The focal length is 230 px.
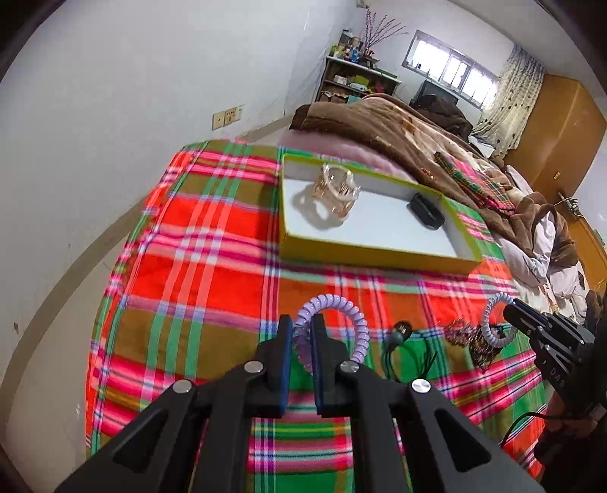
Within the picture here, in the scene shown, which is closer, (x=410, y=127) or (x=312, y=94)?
(x=410, y=127)

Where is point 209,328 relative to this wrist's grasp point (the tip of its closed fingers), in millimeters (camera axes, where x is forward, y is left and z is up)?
(28, 66, -14)

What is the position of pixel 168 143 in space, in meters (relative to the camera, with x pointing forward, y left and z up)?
(0.755, 0.536, 0.481)

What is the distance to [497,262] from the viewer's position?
12.70 inches

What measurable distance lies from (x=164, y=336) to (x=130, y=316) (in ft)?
0.119

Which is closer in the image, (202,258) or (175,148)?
(202,258)

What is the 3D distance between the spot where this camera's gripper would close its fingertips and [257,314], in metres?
0.057

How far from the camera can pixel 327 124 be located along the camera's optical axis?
463mm

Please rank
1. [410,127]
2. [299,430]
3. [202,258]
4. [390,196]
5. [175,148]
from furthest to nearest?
[175,148] → [410,127] → [390,196] → [202,258] → [299,430]

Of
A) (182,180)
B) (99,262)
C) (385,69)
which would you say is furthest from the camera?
(385,69)

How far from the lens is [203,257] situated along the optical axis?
0.192m

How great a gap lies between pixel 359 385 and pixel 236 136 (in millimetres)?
1401

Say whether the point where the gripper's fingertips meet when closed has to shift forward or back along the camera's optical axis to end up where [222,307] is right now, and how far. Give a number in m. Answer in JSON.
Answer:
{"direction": "forward", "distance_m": 0.040}

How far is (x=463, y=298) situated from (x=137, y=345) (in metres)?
0.348

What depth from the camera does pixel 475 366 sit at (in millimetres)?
186

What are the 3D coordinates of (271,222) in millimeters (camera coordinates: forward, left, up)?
(243, 30, 41)

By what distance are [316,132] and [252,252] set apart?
0.399 meters

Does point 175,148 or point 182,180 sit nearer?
point 182,180

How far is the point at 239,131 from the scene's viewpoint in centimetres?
117.0

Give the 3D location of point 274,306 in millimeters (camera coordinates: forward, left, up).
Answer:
(185, 20, -37)

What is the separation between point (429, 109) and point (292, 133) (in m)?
2.033

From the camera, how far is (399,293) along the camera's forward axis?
224 millimetres

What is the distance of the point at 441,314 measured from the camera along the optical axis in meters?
0.218

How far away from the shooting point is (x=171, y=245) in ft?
0.627

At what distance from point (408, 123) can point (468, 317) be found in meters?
0.819

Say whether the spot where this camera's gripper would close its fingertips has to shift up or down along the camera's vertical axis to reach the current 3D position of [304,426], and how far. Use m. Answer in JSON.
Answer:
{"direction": "down", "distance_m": 0.080}

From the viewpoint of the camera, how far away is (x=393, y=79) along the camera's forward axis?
1.493 m
